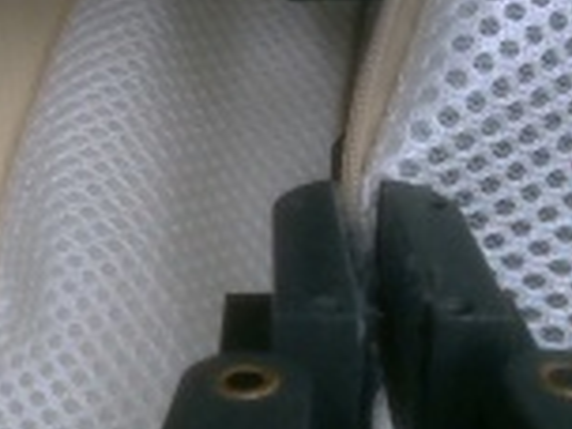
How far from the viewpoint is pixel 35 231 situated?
17.0 centimetres

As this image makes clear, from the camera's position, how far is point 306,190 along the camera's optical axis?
0.375 feet

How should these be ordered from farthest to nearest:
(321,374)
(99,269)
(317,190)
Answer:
1. (99,269)
2. (317,190)
3. (321,374)

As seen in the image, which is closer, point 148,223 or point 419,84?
point 419,84

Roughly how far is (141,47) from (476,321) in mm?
124

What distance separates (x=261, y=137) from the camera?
179 millimetres

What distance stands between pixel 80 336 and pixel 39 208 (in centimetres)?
2.9

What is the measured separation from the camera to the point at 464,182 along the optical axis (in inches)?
4.62

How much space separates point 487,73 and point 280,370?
60 millimetres

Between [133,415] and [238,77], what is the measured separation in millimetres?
76

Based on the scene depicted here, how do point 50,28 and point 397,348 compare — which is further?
point 50,28

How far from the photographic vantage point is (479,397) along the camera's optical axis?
0.250 feet

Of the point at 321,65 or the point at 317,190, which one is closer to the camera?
the point at 317,190

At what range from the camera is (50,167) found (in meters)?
0.173

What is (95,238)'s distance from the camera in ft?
0.547

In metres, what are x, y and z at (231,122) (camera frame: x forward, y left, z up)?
(0.179, 0.012, 0.020)

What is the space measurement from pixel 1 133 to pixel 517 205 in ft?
0.375

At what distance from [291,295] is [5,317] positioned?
10.3cm

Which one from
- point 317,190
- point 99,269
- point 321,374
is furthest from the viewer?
point 99,269

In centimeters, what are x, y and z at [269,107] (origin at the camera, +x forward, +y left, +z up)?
(18.1, 0.4, 2.4)

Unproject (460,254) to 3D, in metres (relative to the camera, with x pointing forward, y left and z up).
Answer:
(0.087, -0.018, -0.004)

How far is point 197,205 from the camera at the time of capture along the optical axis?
17.3 centimetres

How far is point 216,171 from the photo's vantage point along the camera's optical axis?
175 millimetres
